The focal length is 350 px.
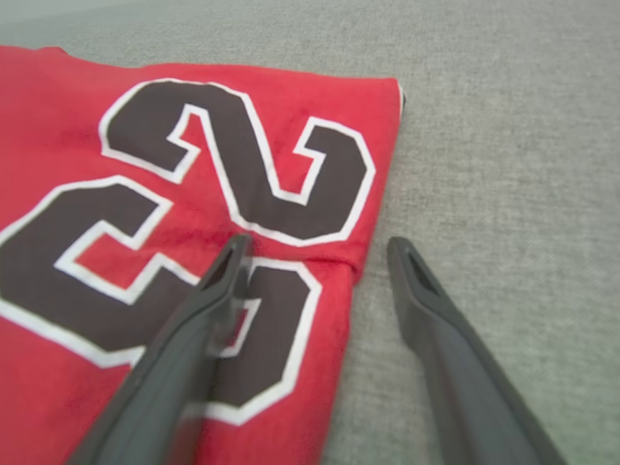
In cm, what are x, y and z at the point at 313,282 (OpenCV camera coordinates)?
(0.1, 1.3, 9.2)

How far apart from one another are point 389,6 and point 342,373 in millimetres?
192

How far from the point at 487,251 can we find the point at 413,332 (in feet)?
0.103

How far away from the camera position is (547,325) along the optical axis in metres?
0.078

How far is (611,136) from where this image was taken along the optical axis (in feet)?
0.340

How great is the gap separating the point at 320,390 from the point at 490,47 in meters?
0.152

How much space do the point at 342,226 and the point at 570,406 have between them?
0.216 feet

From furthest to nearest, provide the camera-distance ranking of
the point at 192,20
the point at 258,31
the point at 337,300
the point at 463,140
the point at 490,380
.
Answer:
1. the point at 192,20
2. the point at 258,31
3. the point at 463,140
4. the point at 337,300
5. the point at 490,380

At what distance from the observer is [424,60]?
0.472 feet

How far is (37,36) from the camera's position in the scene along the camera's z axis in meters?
0.264

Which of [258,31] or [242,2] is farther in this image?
[242,2]

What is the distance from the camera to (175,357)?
0.225 feet

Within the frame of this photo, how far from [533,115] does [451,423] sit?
0.105 meters

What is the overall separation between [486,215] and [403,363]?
4.8 cm

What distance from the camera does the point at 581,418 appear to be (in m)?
0.067

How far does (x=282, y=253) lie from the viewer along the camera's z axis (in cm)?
9.9

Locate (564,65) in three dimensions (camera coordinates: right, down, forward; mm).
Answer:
(100, -65, 127)

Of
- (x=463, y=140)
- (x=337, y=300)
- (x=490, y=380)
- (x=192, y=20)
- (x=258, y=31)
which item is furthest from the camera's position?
(x=192, y=20)

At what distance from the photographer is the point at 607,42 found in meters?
0.133

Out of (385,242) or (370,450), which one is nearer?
(370,450)

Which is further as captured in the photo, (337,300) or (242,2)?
(242,2)

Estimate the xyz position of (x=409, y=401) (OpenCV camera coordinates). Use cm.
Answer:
(2.2, 3.7, 7.5)

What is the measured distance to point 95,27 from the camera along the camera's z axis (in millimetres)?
251
